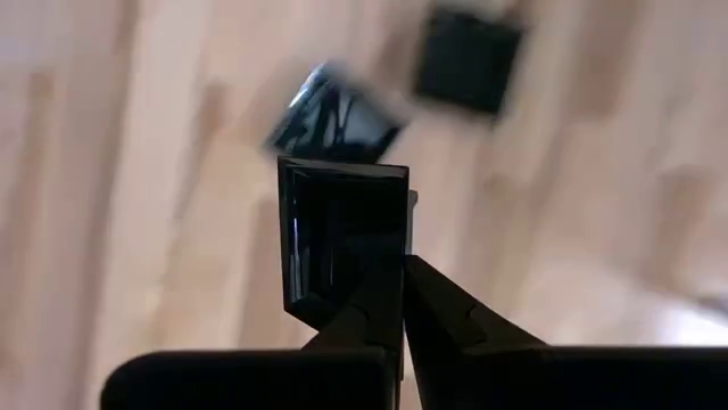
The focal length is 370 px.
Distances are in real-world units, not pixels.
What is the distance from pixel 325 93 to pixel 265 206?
81 millimetres

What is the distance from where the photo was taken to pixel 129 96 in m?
0.226

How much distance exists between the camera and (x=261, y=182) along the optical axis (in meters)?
0.236

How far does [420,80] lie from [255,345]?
204mm

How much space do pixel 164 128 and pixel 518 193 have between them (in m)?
0.231

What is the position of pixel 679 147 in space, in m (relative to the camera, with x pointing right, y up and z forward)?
(0.209, 0.039, 0.246)

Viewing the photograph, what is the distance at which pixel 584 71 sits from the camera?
0.238 meters

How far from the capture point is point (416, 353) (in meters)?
0.085

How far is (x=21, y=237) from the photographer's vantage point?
23.2cm

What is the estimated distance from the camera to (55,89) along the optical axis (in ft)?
0.732

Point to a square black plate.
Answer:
(340, 232)

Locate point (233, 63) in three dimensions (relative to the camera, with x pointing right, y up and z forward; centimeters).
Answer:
(-8.5, 8.8, 22.7)

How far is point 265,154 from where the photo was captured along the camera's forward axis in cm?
23.4

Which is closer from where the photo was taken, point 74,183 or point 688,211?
point 74,183

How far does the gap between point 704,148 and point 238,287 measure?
327 millimetres

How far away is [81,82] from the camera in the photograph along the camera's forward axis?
0.224 m
